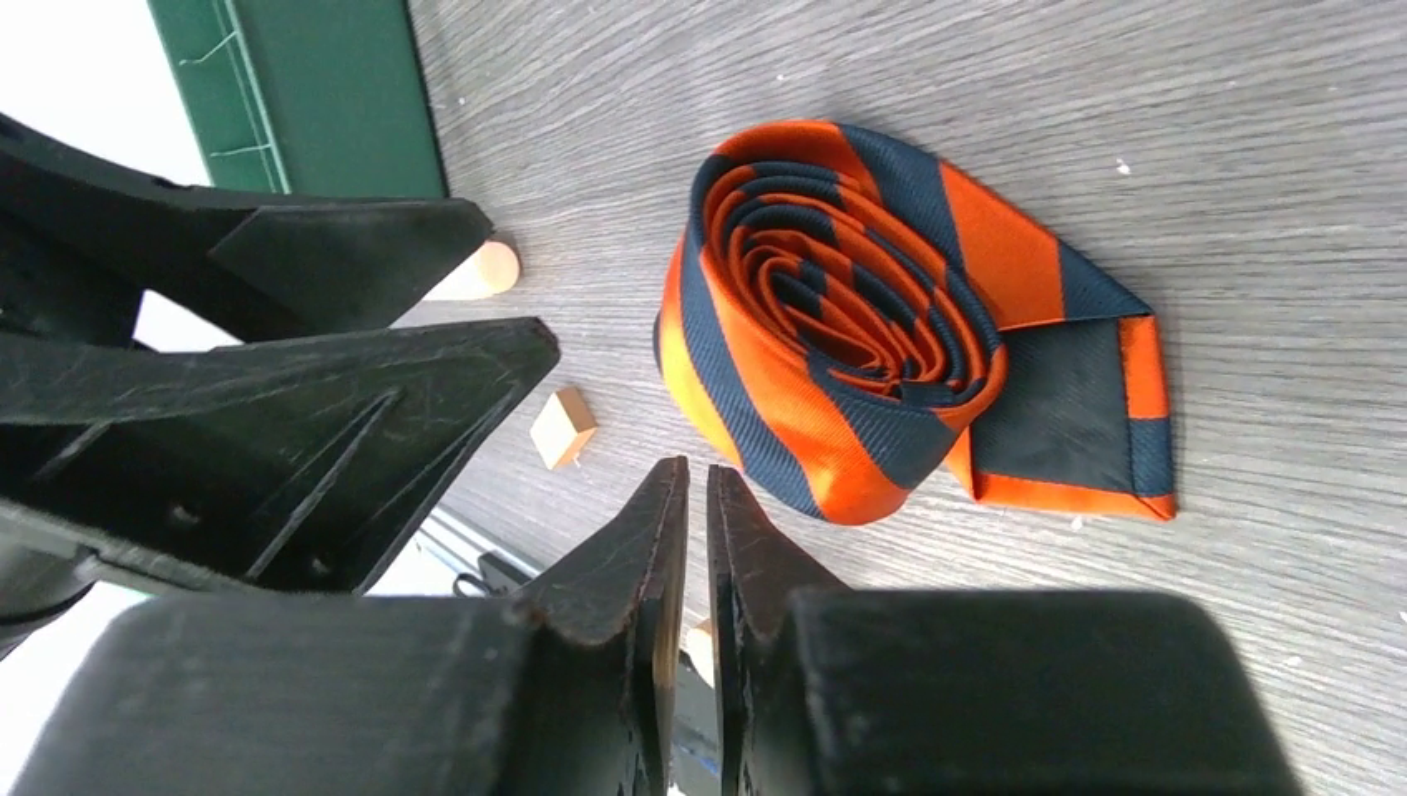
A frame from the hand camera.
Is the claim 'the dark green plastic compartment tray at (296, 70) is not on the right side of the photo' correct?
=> yes
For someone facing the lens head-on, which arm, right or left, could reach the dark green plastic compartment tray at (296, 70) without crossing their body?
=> right
